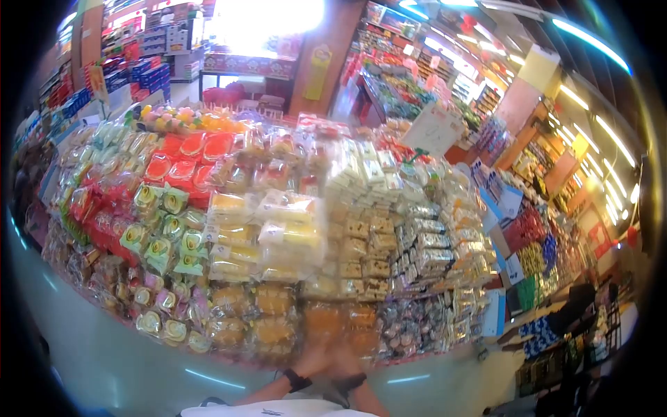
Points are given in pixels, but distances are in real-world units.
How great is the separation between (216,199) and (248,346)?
0.435m

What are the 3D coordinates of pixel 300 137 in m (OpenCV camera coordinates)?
(-0.190, -0.403, 1.247)

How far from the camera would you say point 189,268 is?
49.2 cm

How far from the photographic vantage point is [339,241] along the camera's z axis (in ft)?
2.257

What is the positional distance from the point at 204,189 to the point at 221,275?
10.79 inches

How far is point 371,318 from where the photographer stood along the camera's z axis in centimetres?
69.2

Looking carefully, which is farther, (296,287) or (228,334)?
(296,287)

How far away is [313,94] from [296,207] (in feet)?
6.836

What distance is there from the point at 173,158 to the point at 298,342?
2.476 ft

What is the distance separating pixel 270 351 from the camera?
19.20 inches

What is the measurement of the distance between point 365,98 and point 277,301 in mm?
3666

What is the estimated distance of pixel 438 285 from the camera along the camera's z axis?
672 mm

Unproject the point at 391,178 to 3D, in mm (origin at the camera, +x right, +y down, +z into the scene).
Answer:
(207, -89, 708)

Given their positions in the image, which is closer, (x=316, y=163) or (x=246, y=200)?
(x=246, y=200)

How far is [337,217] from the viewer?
0.717 m

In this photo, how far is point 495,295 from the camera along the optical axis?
0.762m

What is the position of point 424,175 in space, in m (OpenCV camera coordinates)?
(0.377, -0.118, 0.805)

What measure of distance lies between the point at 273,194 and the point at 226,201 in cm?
13.4

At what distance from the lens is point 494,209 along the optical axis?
2.967 feet

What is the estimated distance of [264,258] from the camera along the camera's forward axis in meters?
0.531

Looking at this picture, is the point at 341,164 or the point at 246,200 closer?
the point at 246,200
